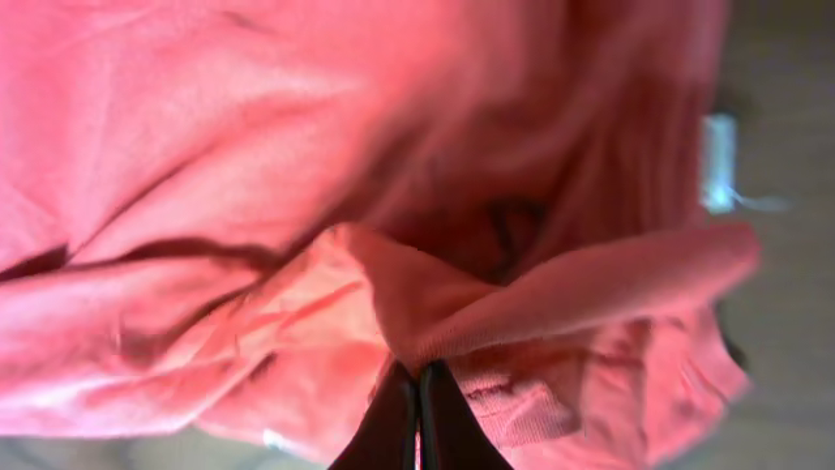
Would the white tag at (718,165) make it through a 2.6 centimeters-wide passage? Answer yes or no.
Yes.
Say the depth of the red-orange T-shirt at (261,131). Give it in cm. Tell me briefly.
17.2 centimeters from the camera.
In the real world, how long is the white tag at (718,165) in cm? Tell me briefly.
around 3.5 centimeters
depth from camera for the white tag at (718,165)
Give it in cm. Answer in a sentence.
I'd say 14.6 centimeters.
